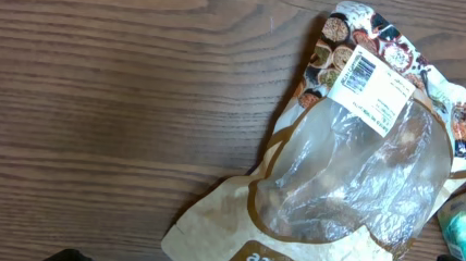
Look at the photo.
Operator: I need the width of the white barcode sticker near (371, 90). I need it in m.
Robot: Roughly 0.045 m.
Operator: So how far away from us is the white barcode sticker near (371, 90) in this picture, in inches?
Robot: It's 8.7 in away.
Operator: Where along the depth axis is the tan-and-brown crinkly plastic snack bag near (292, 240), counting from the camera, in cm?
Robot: Maybe 22.4 cm.
